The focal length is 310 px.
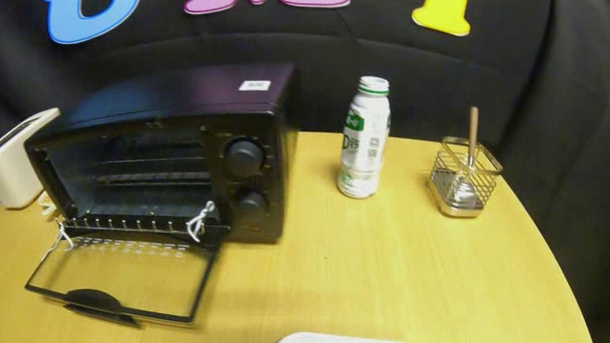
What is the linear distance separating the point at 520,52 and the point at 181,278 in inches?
38.89

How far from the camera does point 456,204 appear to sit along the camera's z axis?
0.412 m

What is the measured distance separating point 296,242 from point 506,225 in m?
0.333

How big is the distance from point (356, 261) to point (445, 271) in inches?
4.48

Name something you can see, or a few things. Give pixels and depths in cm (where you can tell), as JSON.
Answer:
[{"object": "small wire basket", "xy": [464, 176]}, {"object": "white bottle", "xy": [364, 138], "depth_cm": 40.2}, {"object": "black toaster oven", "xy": [176, 149]}, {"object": "cream-coloured box", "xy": [15, 159]}, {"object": "round table", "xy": [373, 271], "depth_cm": 33.1}]

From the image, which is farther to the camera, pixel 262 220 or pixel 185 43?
pixel 185 43

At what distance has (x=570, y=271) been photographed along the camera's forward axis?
1.962 ft

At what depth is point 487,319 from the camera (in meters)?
0.262

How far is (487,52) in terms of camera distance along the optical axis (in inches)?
26.11

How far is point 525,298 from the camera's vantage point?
28.2 centimetres

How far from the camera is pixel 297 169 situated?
1.722 ft

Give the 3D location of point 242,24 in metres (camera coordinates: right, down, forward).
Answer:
(-0.139, -0.390, 0.608)

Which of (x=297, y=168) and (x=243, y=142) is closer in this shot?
(x=243, y=142)

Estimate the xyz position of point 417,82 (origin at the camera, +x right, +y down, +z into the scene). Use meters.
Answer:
(0.273, -0.274, 0.719)

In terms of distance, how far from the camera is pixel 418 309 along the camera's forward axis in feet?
0.920

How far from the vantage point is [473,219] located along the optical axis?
41.6cm

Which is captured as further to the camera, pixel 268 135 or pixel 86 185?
pixel 86 185

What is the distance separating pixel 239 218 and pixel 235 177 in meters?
0.058
